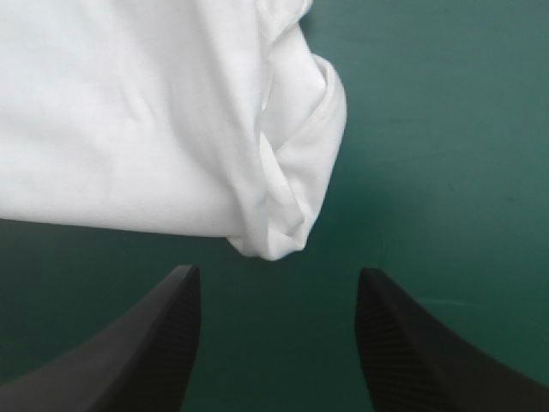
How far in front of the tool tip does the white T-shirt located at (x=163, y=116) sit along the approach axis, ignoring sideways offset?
7.8 centimeters
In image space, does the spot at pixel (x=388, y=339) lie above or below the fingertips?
below
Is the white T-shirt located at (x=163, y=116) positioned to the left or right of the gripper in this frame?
left
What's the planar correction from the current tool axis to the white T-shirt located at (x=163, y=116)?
left 4.9 centimeters, up 3.7 centimeters
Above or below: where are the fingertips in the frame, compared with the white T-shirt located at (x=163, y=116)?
below
